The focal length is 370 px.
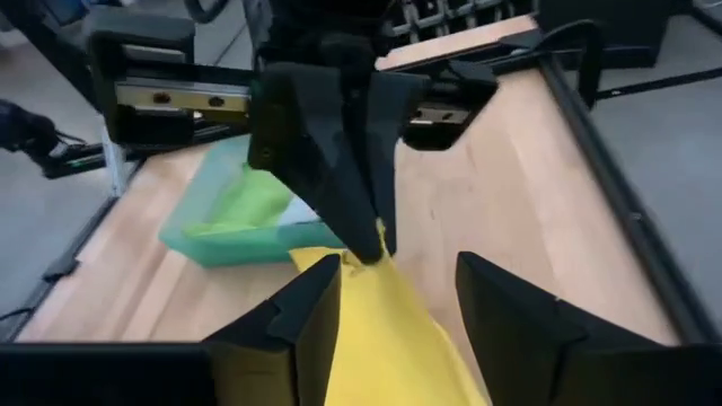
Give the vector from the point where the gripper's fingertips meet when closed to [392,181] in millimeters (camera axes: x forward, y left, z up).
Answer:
(40, -2, 28)

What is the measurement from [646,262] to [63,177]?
3.361 ft

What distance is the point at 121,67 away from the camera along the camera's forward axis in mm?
131

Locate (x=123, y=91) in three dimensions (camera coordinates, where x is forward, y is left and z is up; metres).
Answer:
(0.134, 0.088, 0.042)

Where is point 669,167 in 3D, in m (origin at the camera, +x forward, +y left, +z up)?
(1.360, -1.159, 0.142)

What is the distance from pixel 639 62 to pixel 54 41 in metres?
2.19

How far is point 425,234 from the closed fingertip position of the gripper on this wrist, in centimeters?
29.4

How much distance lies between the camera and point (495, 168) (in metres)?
0.43

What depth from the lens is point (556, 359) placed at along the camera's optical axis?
60 millimetres

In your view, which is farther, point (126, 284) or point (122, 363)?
point (126, 284)

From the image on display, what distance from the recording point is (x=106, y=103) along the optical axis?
0.13 m

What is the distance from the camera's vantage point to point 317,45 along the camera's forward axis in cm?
16.5

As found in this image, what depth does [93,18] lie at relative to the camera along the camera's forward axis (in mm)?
118

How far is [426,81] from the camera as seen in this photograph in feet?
0.57

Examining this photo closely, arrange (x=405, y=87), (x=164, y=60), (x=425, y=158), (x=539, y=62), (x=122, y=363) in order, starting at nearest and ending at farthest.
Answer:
(x=122, y=363)
(x=164, y=60)
(x=405, y=87)
(x=425, y=158)
(x=539, y=62)

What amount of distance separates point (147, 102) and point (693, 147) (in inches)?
73.04

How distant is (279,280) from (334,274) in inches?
13.50

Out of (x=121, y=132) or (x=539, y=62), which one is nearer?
(x=121, y=132)

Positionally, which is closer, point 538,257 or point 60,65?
point 538,257

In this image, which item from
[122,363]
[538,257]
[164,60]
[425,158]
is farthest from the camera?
[425,158]

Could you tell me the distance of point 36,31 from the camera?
552 millimetres

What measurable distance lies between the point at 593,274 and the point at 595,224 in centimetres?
5.6

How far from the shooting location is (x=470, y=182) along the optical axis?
0.43 meters

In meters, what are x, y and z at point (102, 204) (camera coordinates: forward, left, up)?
(0.659, 0.471, 0.001)

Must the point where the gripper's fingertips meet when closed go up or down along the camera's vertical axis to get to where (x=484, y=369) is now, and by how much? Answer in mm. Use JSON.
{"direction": "down", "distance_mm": 21}

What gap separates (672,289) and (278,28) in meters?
0.33

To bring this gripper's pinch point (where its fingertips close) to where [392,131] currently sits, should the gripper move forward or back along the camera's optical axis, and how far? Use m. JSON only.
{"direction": "forward", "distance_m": 0.049}
